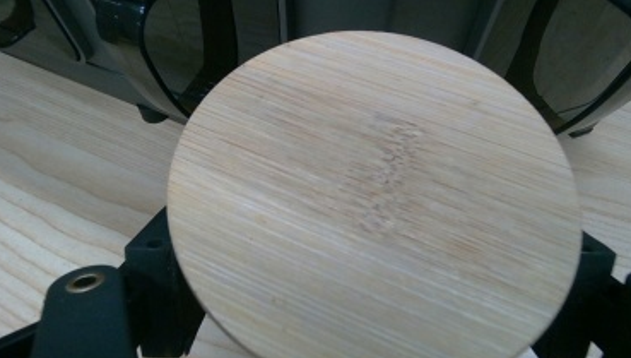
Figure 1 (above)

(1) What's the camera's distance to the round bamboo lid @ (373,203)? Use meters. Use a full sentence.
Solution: The estimated depth of the round bamboo lid @ (373,203) from the camera is 0.067m.
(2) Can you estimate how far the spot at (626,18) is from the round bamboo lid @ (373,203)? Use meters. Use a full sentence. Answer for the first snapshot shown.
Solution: Taking depth into account, the round bamboo lid @ (373,203) and the spot at (626,18) are 0.092m apart.
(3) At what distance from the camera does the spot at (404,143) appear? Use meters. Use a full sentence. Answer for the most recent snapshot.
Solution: The distance from the camera to the spot at (404,143) comes out to 0.072m.
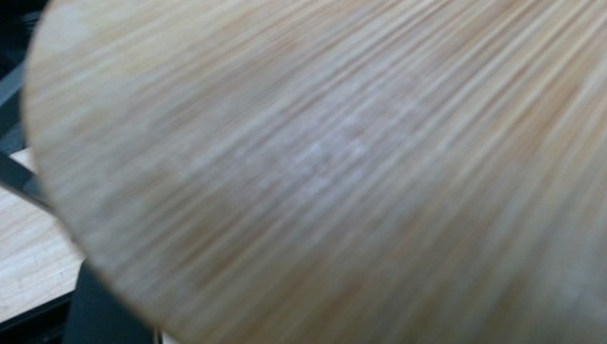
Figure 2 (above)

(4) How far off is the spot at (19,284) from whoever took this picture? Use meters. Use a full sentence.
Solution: The distance from the camera to the spot at (19,284) comes out to 0.281m.
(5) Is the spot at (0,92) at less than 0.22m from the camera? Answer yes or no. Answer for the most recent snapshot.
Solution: Yes.
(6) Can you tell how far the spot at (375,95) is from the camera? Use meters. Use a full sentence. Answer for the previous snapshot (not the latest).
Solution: From where the picture was taken, the spot at (375,95) is about 0.076m away.
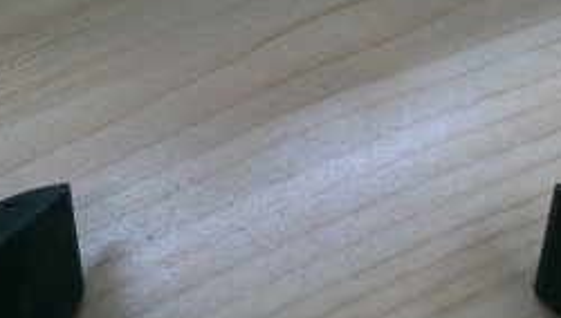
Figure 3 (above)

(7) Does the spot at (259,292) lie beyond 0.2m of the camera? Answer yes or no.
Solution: No.
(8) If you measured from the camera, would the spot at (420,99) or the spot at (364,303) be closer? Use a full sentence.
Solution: Between the spot at (420,99) and the spot at (364,303), the one closer to the camera is the spot at (364,303).
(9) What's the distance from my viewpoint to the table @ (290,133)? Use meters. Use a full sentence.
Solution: The table @ (290,133) is at a depth of 0.115m.
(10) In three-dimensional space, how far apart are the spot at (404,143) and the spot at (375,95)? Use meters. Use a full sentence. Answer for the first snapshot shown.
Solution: The vector from the spot at (404,143) to the spot at (375,95) has a length of 0.012m.
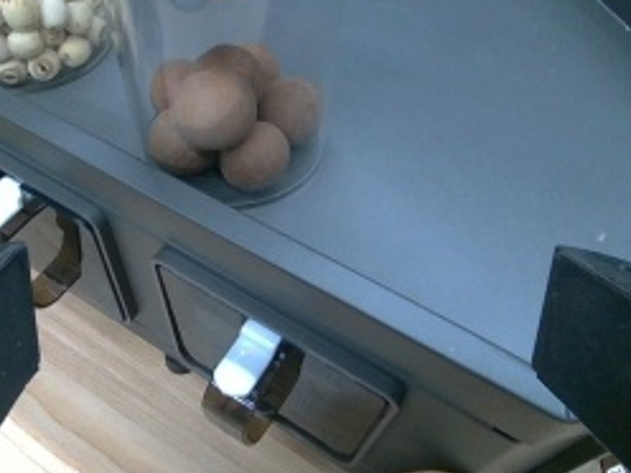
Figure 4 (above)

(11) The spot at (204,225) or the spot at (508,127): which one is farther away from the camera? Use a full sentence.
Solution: Of the spot at (204,225) and the spot at (508,127), the one with the larger depth is the spot at (508,127).
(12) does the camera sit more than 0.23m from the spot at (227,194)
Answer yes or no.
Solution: No.
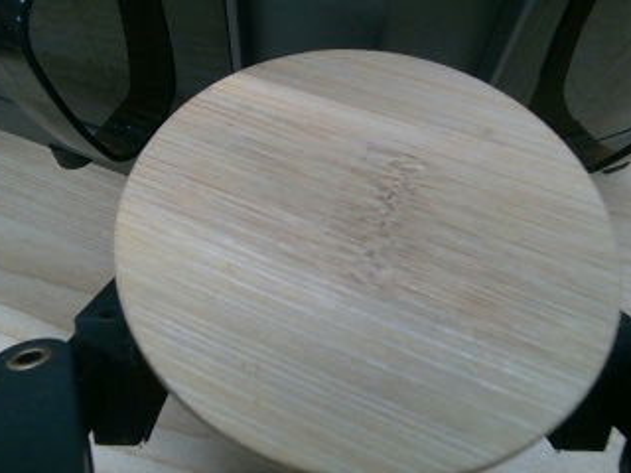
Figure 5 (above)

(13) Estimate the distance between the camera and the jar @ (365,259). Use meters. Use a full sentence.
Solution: The depth of the jar @ (365,259) is 0.066m.
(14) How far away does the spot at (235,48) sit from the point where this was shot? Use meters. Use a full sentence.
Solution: By my estimate, the spot at (235,48) is 0.089m from the camera.
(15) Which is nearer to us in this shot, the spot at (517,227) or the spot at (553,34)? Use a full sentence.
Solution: Of the spot at (517,227) and the spot at (553,34), the shallower in depth is the spot at (517,227).
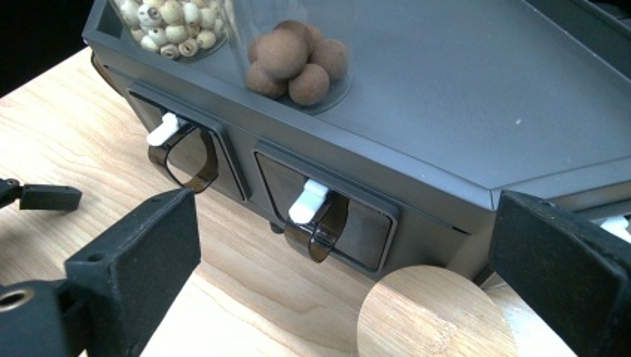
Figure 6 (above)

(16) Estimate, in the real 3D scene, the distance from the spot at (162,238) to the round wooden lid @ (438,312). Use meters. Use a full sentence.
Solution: Between the spot at (162,238) and the round wooden lid @ (438,312), the distance is 0.125m.
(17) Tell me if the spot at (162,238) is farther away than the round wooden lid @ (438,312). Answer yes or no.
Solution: No.
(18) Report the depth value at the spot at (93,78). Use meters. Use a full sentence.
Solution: Along the camera's viewing axis, the spot at (93,78) is 0.416m out.
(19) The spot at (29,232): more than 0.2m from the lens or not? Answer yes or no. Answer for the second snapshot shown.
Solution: Yes.
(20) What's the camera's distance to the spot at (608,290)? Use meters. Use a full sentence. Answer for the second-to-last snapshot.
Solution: From the lens, the spot at (608,290) is about 0.065m away.
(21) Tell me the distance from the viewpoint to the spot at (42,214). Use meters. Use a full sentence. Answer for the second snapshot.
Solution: The picture puts the spot at (42,214) at a depth of 0.318m.
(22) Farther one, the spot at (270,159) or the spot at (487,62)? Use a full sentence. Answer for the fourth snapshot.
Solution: Comparing the spot at (487,62) and the spot at (270,159), the more distant object is the spot at (487,62).
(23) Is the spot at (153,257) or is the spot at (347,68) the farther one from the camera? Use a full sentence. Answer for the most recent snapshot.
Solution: Between the spot at (153,257) and the spot at (347,68), the one lying at greater depth is the spot at (347,68).
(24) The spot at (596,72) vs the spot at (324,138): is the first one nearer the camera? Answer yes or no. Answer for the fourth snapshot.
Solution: No.
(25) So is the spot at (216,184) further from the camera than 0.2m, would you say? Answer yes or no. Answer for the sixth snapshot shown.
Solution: Yes.
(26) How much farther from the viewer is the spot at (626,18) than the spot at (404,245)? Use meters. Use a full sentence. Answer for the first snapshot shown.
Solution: The depth gap between the spot at (404,245) and the farther spot at (626,18) is 0.034m.
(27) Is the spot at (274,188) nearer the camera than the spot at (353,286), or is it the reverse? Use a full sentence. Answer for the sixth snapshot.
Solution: When the spot at (274,188) and the spot at (353,286) are compared by distance to the camera, the closer is the spot at (274,188).
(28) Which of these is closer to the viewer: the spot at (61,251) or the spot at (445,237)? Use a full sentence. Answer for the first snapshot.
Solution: Looking at the spot at (61,251) and the spot at (445,237), the camera sits closer to the spot at (445,237).
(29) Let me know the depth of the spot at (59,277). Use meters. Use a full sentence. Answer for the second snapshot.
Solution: The camera sees the spot at (59,277) at a depth of 0.282m.
